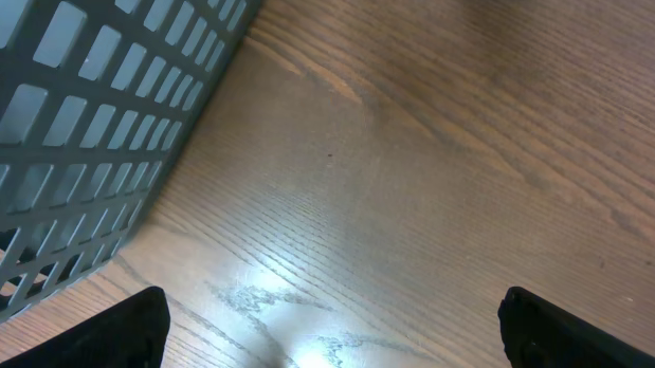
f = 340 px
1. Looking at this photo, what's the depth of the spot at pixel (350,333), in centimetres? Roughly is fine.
32 cm
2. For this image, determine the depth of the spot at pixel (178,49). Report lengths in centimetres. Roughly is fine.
22 cm
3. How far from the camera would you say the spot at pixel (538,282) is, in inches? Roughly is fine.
12 in
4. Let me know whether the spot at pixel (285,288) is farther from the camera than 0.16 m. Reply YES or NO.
YES
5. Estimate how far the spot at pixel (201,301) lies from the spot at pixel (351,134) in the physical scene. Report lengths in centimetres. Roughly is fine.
22 cm
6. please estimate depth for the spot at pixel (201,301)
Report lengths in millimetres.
332 mm
